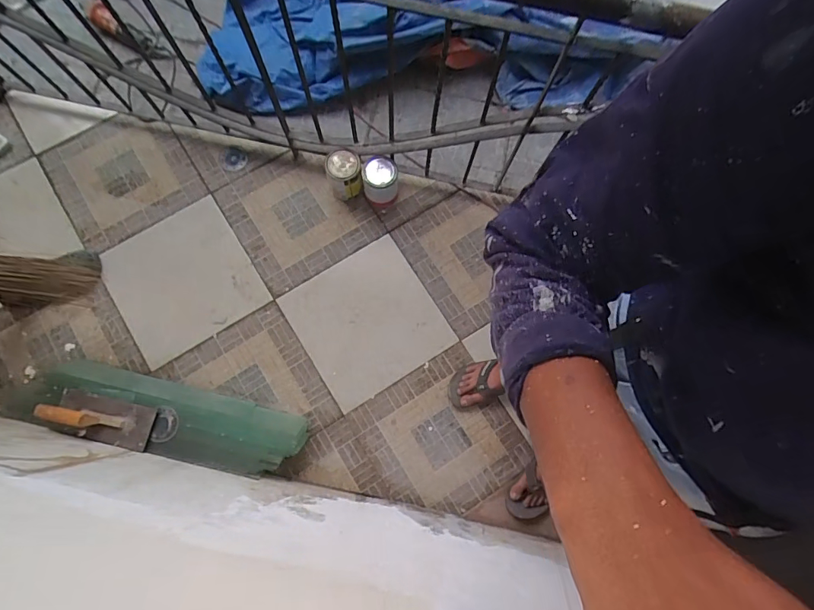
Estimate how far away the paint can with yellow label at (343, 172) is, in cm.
133.3
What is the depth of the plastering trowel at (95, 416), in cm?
109.7
